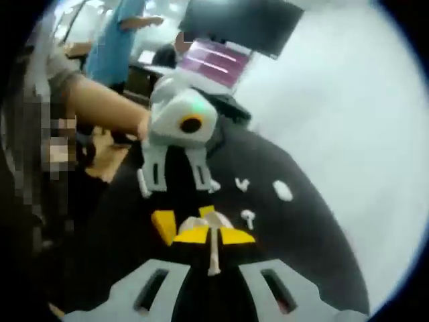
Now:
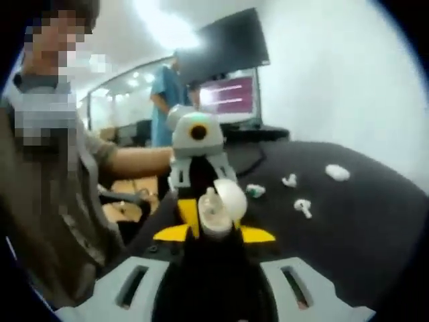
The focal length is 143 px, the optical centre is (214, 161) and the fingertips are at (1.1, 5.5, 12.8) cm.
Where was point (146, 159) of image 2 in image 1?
[107, 107]
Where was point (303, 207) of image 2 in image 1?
[249, 219]
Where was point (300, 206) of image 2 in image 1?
[246, 217]
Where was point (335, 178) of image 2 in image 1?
[280, 195]
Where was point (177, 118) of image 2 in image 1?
[170, 94]
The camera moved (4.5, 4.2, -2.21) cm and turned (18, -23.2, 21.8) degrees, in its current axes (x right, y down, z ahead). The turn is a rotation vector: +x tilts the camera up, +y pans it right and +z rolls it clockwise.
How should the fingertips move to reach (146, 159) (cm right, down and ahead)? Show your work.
In image 1: (107, 107)
Lens distortion: too large to triangulate
Depth ≈ 31.0 cm
Right of the camera ≈ -16.2 cm
Down from the camera ≈ -0.6 cm
Offset = (right, down, depth) − fingertips = (-16.2, -0.6, 31.0) − (1.1, 5.5, 12.8) = (-17.3, -6.1, 18.2) cm
Between the fingers? no
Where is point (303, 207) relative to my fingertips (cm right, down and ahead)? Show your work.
In image 1: (249, 219)
Lens distortion: too large to triangulate
Depth ≈ 14.7 cm
Right of the camera ≈ 11.2 cm
Down from the camera ≈ 5.7 cm
Offset = (right, down, depth) − fingertips = (11.2, 5.7, 14.7) − (1.1, 5.5, 12.8) = (10.1, 0.2, 1.9) cm
Between the fingers? no
